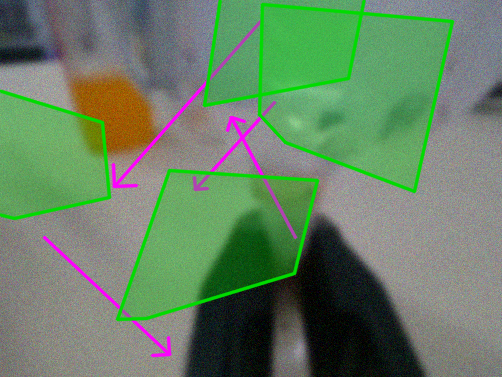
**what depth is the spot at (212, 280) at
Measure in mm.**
65

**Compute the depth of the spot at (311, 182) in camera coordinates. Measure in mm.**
64

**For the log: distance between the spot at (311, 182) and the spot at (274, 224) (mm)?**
13

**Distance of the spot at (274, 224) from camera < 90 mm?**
Yes.

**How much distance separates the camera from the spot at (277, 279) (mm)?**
75

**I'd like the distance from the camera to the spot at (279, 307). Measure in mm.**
77

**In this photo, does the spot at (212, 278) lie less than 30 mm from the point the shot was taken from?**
No.

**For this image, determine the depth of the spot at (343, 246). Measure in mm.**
71

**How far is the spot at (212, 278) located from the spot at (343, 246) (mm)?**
30

